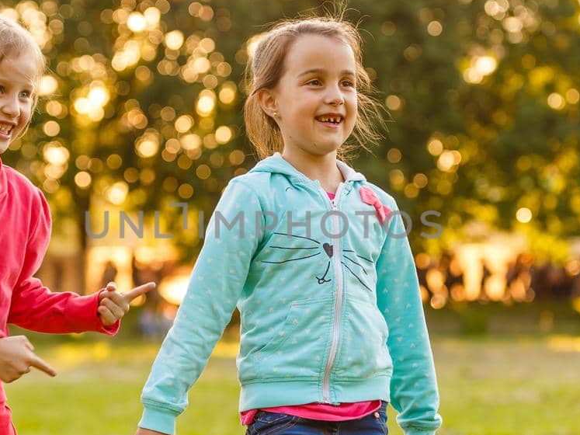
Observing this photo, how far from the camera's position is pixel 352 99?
12.1ft

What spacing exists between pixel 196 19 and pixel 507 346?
10.9 metres

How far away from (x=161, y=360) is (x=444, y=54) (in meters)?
27.4

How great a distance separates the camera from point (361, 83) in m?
4.09

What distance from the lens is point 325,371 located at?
11.4 ft

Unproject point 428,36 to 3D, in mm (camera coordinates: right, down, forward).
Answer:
(3383, -4441, 30211)

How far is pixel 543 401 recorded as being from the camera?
13.1m

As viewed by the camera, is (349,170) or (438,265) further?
(438,265)

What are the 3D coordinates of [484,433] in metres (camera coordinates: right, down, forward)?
(1.58, 1.75, 10.02)

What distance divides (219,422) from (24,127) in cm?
784

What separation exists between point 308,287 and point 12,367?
2.99ft

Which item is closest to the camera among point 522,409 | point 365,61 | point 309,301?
point 309,301

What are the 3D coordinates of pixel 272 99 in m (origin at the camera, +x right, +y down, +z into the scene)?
(-0.05, -0.36, 3.80)

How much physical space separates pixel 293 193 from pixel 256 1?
26310mm

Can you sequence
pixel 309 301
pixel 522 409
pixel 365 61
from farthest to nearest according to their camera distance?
1. pixel 365 61
2. pixel 522 409
3. pixel 309 301

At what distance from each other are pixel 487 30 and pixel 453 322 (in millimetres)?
7637

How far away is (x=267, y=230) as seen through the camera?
357cm

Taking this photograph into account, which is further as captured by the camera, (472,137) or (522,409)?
(472,137)

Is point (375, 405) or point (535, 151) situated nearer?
point (375, 405)

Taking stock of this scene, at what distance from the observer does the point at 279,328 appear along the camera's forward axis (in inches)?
138

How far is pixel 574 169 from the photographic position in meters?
31.6

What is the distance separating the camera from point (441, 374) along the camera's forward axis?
1797 centimetres

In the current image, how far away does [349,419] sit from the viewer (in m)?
3.50
